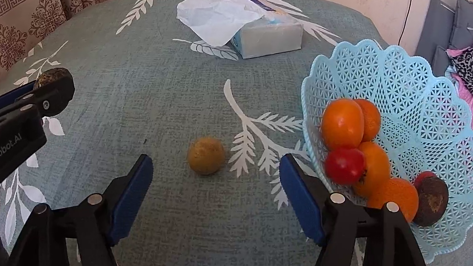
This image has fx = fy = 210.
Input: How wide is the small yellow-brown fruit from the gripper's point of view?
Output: roughly 2.8 cm
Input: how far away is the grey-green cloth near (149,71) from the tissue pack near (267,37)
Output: roughly 15.0 cm
